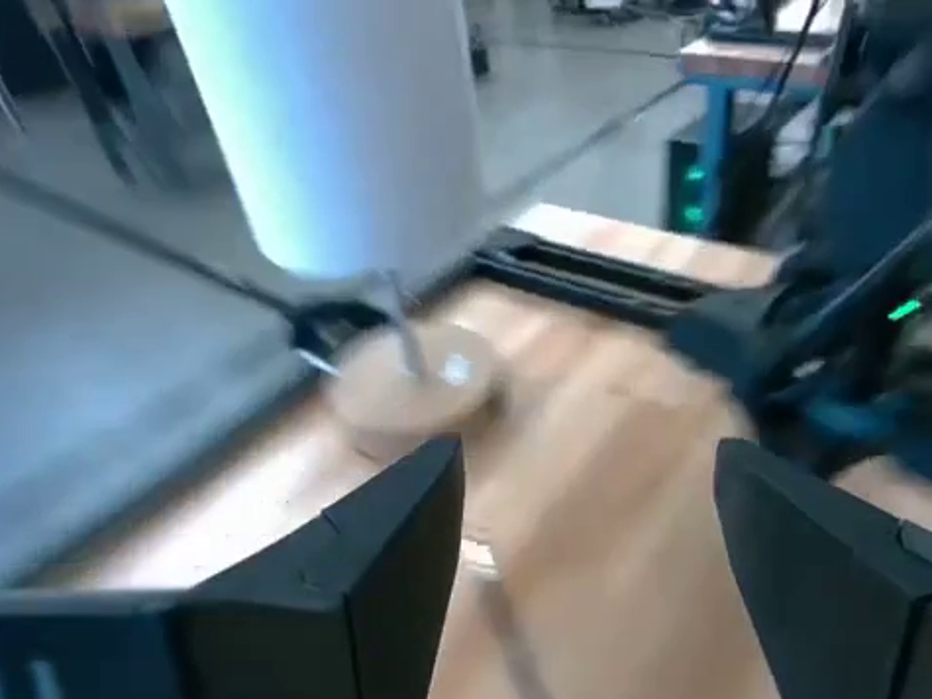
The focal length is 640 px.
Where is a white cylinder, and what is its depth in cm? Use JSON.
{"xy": [336, 81], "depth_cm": 31.7}
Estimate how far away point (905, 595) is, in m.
0.06
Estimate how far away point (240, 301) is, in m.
2.32
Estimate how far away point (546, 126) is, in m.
3.60
